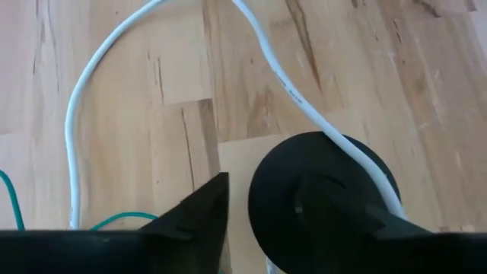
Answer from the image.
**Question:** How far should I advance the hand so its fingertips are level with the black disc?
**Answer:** 11 mm

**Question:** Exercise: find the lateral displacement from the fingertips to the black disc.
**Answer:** 19 mm right

